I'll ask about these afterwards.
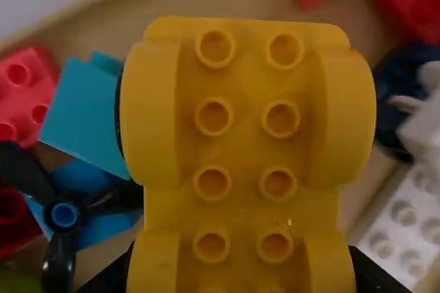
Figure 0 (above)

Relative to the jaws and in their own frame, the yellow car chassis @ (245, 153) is 0.0 inches right, 1.6 inches up and 0.1 inches back.
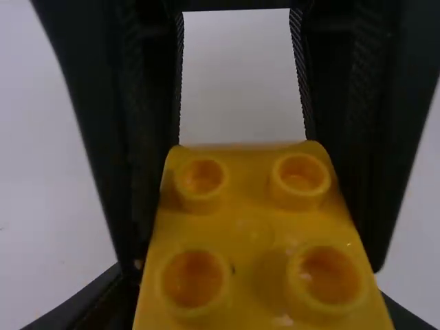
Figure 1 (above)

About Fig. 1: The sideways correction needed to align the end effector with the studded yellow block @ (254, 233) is 0.2 inches right.
